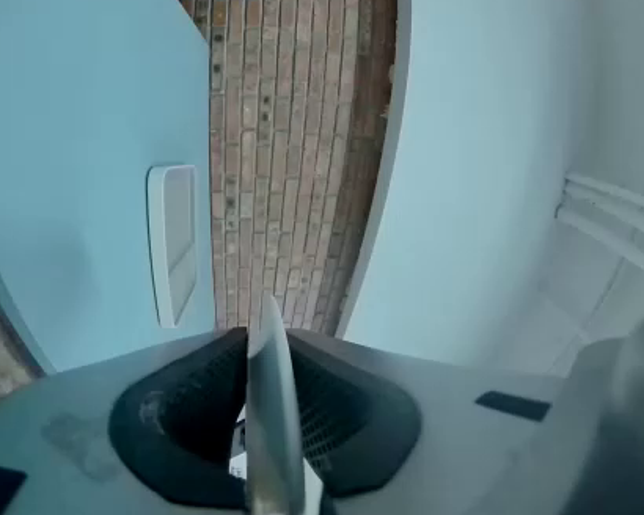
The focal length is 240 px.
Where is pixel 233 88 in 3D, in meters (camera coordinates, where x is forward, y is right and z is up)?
(0.650, -0.282, 0.586)

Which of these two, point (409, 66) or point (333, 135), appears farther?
point (333, 135)

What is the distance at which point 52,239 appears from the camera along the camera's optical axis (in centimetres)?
12.1

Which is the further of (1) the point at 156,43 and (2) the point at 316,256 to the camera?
(2) the point at 316,256

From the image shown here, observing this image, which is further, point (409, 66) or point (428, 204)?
point (428, 204)

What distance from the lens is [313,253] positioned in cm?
112.4

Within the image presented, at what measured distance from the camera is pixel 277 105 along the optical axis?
28.76 inches

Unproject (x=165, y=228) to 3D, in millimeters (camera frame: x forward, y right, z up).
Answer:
(332, -254, 42)

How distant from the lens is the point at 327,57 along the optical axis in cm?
68.3

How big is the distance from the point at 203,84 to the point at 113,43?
508 millimetres

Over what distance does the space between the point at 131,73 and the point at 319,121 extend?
2.358 feet

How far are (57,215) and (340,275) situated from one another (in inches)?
46.06

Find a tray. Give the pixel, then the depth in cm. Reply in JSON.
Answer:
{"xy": [173, 241], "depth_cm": 41.1}

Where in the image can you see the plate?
[280,473]

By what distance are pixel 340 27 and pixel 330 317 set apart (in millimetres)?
1392

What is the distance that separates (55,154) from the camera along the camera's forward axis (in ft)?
0.349

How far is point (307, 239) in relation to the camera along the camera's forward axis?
1073 mm

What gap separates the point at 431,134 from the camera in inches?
31.90

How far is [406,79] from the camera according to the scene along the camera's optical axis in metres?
0.687
